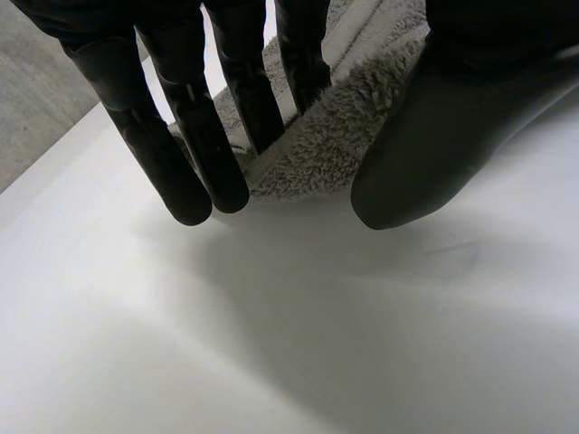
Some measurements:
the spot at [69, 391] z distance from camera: 183 millimetres
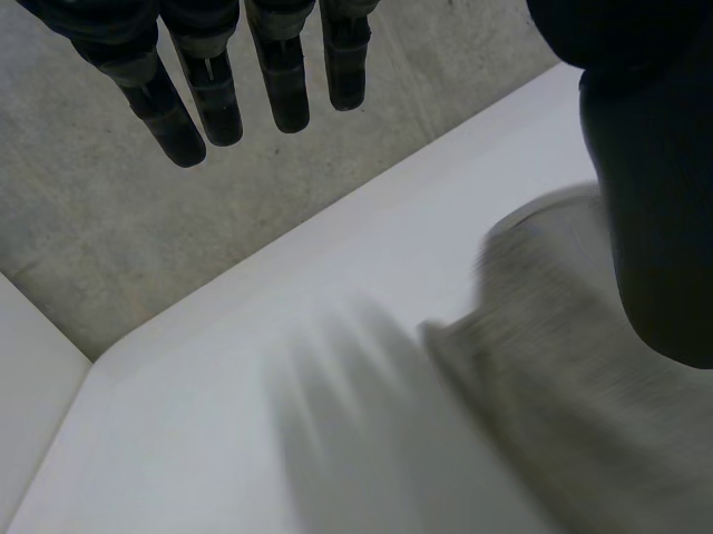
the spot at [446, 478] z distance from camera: 193 millimetres
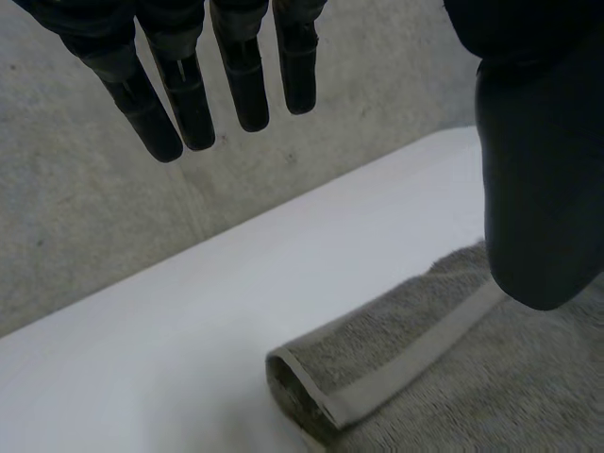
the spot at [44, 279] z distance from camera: 527 millimetres
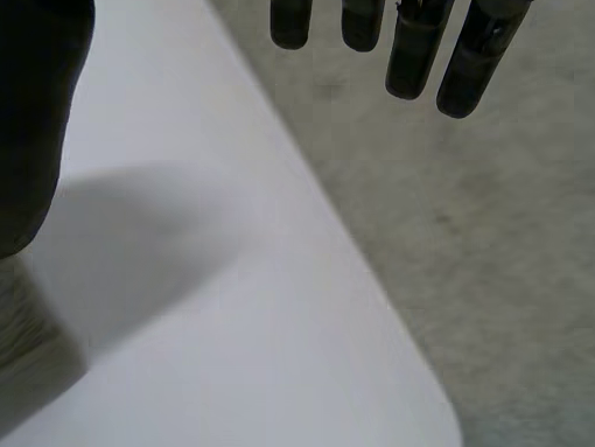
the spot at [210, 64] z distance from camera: 461 millimetres
